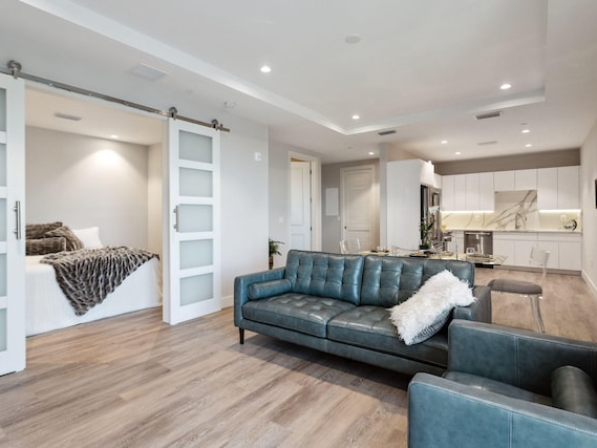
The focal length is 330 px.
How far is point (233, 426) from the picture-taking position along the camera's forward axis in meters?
2.00

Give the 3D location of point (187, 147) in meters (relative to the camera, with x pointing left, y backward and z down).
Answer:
(1.34, -4.04, -0.92)

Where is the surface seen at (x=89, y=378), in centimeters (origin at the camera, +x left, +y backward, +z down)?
(162, -263, 120)

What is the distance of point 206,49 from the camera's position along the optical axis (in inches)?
125

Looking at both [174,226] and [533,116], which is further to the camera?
[533,116]

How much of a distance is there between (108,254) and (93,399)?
243 cm

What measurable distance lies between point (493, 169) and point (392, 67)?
573cm

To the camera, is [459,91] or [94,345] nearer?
[94,345]

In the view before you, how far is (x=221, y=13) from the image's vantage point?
8.58 feet

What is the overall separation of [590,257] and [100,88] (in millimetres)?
7536

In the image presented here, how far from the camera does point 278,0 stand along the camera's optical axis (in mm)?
2444

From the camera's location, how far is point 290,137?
6.00 meters

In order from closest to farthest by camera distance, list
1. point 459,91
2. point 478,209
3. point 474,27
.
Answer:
point 474,27 < point 459,91 < point 478,209

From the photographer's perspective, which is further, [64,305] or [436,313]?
[64,305]

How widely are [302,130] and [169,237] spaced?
279cm

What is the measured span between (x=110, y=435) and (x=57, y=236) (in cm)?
422

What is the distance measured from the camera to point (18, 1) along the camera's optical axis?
7.46 feet

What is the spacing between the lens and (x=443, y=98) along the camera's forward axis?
172 inches

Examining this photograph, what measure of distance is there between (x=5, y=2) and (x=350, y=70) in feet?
9.34

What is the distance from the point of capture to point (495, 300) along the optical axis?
4.79 m

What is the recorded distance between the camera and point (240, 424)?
201 cm

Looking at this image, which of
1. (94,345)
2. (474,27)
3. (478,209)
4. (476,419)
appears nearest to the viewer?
(476,419)

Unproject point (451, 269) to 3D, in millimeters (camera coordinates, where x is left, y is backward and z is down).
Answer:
(-1265, -2704, 372)
